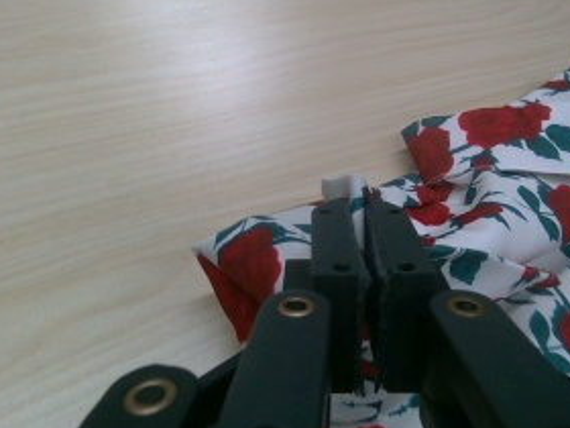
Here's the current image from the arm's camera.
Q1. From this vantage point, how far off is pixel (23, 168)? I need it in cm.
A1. ~20.1 cm

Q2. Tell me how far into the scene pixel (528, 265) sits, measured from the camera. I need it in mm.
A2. ~173 mm

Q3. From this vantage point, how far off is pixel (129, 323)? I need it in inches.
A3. ~6.4 in

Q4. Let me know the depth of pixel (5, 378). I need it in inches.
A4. ~5.8 in

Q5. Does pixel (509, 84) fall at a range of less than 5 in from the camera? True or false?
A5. false

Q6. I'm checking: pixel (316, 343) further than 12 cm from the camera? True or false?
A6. false

